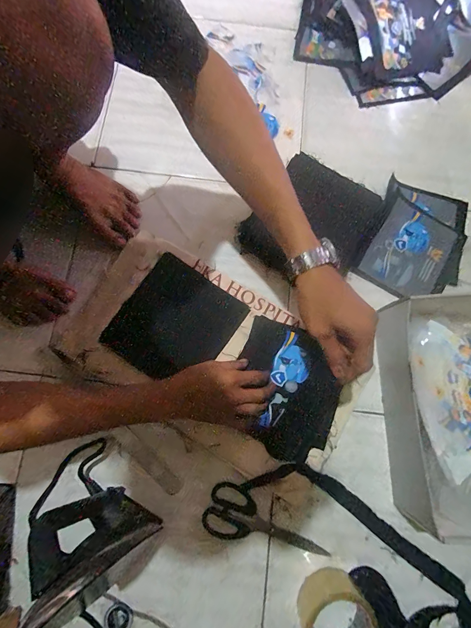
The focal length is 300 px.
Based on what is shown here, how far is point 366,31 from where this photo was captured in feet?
1.904

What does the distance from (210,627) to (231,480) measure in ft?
0.628

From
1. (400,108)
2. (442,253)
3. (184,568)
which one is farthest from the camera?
(400,108)

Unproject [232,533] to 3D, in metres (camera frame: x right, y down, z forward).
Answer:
(-0.005, 0.320, 0.440)

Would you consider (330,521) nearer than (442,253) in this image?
Yes

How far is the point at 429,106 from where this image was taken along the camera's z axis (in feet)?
1.986

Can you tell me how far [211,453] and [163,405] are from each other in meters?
0.102

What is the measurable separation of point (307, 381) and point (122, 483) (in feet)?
1.053

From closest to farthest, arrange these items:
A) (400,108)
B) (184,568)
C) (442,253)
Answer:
(184,568) → (442,253) → (400,108)

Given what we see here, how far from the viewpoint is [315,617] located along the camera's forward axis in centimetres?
42.7

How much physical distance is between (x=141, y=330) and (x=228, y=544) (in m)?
0.349

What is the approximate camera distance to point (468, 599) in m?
0.429

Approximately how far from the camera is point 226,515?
0.445 metres

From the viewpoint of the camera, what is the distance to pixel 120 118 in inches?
22.79

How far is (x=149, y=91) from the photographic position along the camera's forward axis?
59.7 centimetres

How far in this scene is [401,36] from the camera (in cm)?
59.9

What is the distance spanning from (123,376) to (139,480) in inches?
6.25

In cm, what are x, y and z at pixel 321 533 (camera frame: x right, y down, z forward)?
(12.8, 32.6, 44.8)

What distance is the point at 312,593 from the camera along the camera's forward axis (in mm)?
432

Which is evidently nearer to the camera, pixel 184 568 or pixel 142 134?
pixel 184 568

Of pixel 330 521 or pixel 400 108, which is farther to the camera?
pixel 400 108

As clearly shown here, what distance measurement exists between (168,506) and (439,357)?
1.528 ft

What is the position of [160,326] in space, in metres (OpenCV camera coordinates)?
(-0.126, 0.020, 0.506)
